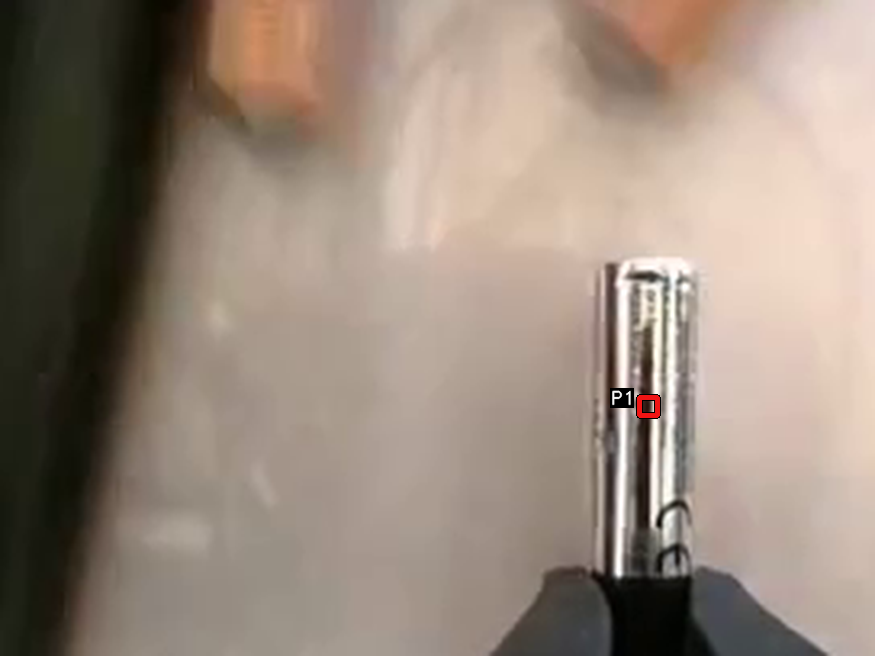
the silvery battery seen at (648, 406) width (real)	1 cm
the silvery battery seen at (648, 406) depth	11 cm
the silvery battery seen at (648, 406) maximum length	3 cm
